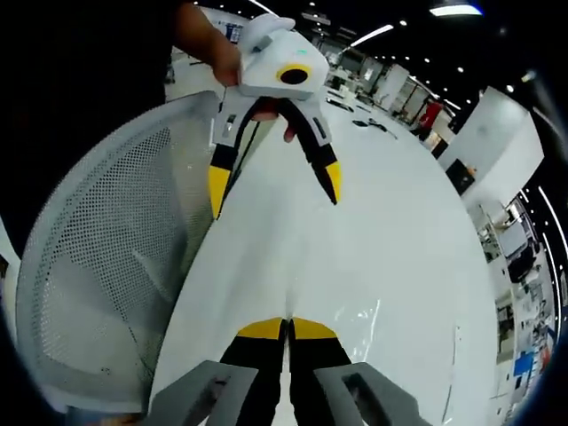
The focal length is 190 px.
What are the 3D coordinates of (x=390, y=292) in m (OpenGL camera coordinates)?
(0.191, -0.112, -0.286)

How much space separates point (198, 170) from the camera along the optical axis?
0.258 meters

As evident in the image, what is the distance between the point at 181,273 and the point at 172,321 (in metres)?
0.071

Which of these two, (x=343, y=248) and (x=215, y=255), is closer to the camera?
(x=215, y=255)

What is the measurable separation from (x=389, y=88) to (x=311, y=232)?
6.590 meters

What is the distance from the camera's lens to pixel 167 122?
182 mm

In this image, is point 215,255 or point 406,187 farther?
point 406,187

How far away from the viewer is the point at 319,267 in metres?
0.273

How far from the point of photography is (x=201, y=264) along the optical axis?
0.224m

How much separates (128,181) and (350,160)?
0.515 m

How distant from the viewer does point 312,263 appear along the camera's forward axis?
0.274m

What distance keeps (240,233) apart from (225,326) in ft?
0.425

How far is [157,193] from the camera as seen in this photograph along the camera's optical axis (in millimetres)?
193

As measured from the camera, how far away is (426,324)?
0.268 m

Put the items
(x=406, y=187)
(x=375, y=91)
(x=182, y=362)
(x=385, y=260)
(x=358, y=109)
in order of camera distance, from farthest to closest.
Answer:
1. (x=375, y=91)
2. (x=358, y=109)
3. (x=406, y=187)
4. (x=385, y=260)
5. (x=182, y=362)

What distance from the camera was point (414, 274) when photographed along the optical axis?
0.328 metres

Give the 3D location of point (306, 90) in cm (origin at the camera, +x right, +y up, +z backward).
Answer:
(1.9, 11.7, -12.6)

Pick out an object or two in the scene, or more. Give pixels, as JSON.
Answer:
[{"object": "film", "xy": [355, 319]}, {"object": "mesh chair", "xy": [98, 266]}]
